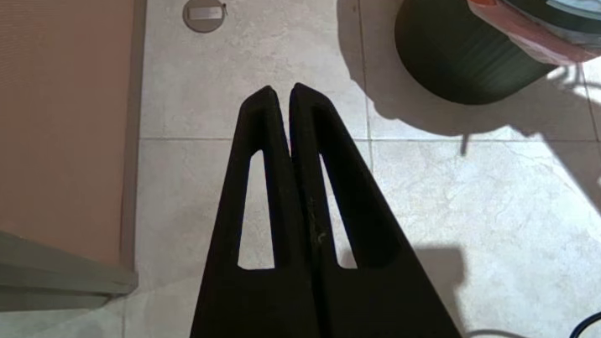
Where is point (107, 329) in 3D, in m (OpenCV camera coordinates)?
(-0.229, 0.189, 0.641)

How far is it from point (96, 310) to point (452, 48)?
0.516 metres

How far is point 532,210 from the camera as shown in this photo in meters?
0.746

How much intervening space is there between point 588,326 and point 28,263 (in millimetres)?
660

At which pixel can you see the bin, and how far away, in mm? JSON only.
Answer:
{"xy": [453, 54], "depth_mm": 656}

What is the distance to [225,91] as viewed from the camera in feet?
2.406

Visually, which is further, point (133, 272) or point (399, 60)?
point (399, 60)

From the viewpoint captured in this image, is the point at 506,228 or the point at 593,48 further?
the point at 506,228

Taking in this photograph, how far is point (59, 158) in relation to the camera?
39.5cm

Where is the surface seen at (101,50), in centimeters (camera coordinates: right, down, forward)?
(-19.6, -11.6, 51.3)

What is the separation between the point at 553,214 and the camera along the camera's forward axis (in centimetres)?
74.8

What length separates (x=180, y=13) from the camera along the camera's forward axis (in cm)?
76.0

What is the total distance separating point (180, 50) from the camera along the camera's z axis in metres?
0.742

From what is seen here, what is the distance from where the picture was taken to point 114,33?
562 millimetres

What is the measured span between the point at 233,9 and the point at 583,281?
57.5 centimetres

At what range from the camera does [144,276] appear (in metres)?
0.655

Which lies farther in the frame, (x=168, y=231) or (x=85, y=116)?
(x=168, y=231)

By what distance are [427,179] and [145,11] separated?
1.461ft
